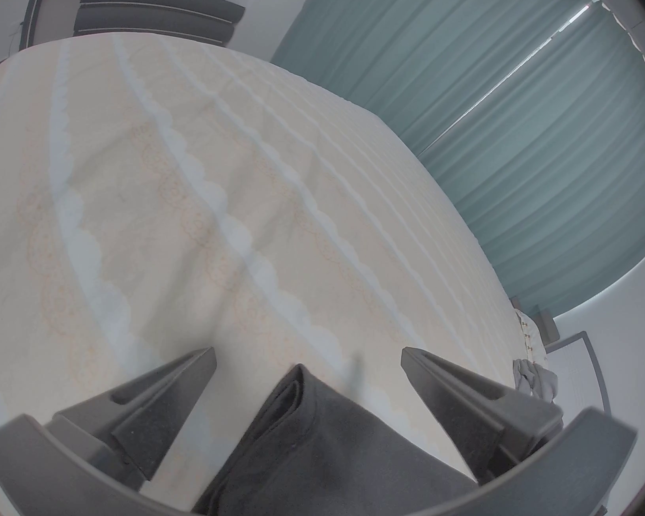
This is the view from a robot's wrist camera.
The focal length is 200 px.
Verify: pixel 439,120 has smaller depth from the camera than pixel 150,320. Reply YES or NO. NO
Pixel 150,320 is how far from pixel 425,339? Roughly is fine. 21 cm
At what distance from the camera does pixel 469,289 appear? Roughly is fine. 37 cm
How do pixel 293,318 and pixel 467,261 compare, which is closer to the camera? pixel 293,318
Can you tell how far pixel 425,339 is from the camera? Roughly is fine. 18 cm
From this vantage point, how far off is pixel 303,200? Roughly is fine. 16 cm
